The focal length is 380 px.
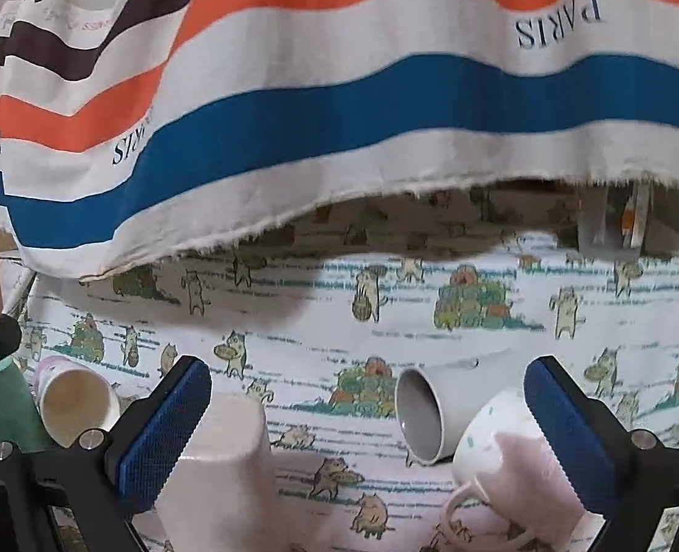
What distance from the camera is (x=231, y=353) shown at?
40.3 cm

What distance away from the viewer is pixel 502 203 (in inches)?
18.39

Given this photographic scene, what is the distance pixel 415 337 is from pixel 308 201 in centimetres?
16.4

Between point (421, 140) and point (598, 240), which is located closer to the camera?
point (421, 140)

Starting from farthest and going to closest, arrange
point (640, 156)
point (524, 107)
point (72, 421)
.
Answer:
point (524, 107) → point (72, 421) → point (640, 156)

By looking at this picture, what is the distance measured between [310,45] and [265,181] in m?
0.136

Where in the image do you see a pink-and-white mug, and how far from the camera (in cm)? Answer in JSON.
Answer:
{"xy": [517, 479], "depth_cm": 17.4}

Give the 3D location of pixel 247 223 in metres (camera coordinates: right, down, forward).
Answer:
(-0.072, -0.040, 0.286)

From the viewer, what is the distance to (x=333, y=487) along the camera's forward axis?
254 mm

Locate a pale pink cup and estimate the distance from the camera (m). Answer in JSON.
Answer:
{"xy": [222, 486], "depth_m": 0.147}

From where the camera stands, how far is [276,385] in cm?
38.9

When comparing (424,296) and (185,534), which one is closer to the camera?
(185,534)

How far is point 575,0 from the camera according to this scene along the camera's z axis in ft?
0.741

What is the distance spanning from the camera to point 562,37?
0.269 metres

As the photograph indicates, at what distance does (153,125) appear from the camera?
292mm

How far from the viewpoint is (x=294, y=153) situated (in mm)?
301

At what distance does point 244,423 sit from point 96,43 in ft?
1.980

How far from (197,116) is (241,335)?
232 millimetres

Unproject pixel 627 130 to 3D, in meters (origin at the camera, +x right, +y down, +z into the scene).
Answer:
(0.242, -0.119, 0.231)

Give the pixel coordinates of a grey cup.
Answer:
(431,412)
